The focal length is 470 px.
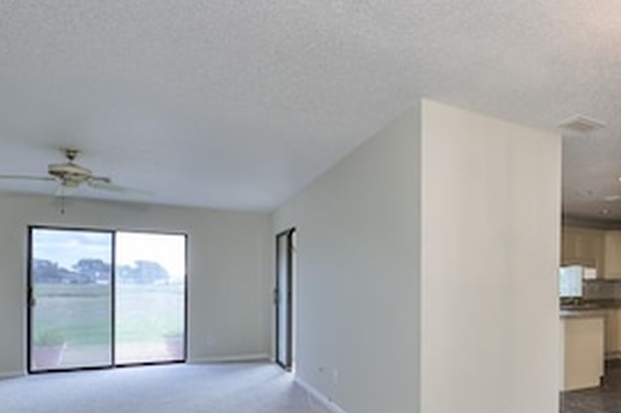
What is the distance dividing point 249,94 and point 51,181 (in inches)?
168

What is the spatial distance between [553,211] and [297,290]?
366 cm

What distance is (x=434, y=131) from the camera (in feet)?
10.4

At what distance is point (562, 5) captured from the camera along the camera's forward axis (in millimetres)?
1944

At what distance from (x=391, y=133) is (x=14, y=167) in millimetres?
4399

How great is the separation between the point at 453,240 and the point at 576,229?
519cm

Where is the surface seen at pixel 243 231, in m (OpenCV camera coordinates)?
(-0.87, 0.52, 8.64)

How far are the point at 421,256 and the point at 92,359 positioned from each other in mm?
6563

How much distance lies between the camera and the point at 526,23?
7.00 feet

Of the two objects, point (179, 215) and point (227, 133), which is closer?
point (227, 133)

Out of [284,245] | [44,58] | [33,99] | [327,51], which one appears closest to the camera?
[327,51]

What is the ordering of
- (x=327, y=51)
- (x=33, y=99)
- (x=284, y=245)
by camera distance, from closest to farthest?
1. (x=327, y=51)
2. (x=33, y=99)
3. (x=284, y=245)

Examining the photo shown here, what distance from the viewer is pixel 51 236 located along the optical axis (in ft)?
27.0

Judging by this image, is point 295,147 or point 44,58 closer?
point 44,58

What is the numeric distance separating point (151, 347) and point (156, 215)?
208cm

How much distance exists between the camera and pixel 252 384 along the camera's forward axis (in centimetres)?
622

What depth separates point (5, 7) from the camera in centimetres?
283

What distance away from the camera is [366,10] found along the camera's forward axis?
7.48ft

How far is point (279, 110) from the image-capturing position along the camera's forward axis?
3694 mm

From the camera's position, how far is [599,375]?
4830 mm

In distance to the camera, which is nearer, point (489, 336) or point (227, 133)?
point (489, 336)

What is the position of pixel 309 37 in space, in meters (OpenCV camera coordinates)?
(0.07, -0.80, 2.62)

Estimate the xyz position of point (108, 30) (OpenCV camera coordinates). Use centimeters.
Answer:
(-84, -78, 289)
